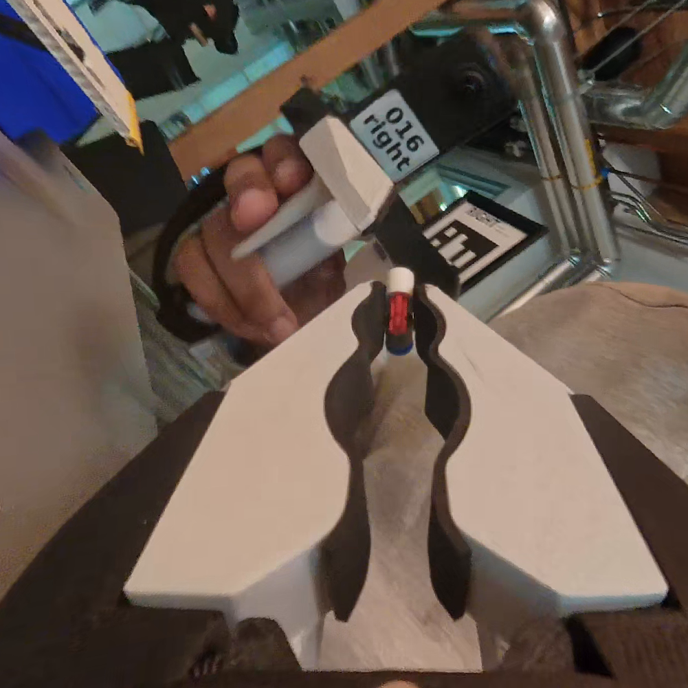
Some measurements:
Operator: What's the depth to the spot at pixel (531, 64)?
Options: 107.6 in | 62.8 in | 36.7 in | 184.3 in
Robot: 107.6 in
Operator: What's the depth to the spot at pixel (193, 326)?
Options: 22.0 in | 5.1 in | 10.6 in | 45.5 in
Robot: 10.6 in
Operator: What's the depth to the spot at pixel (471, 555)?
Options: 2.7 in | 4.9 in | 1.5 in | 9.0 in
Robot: 2.7 in
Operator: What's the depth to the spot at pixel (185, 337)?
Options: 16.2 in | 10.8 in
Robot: 10.8 in
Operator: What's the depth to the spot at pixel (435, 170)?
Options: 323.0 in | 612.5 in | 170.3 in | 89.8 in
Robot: 170.3 in
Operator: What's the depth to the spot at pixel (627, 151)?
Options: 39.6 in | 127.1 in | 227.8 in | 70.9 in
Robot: 127.1 in
